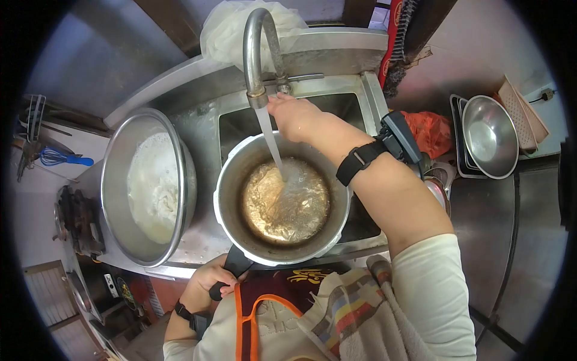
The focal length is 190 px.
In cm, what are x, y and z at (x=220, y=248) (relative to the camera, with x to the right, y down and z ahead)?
(-17.2, 15.3, 41.1)

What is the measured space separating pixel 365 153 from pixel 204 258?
1.444 ft

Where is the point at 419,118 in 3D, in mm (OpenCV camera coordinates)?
(469, -244, 522)

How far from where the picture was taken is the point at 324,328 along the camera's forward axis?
16.7 cm

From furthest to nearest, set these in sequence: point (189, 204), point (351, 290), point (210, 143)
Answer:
point (210, 143) > point (189, 204) > point (351, 290)

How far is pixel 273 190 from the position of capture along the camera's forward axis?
1.516 feet

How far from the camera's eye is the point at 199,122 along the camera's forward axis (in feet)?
1.399

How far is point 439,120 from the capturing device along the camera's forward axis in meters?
0.462

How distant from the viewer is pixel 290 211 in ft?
1.469

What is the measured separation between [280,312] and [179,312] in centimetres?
23.0

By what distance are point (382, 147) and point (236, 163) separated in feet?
0.849

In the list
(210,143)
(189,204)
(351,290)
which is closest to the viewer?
(351,290)

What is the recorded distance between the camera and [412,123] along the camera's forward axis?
528 millimetres

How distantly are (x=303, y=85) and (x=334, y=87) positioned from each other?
0.077 metres

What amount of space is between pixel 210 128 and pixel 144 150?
0.222 meters

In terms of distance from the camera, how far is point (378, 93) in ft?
1.227

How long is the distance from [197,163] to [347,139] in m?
0.377

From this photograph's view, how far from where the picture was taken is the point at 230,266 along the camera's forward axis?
0.300 m

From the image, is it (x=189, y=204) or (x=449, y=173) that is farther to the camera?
(x=449, y=173)

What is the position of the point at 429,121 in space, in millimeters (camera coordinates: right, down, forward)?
(509, -235, 511)

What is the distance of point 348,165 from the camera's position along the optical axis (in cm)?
21.3

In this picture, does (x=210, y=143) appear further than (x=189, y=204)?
Yes
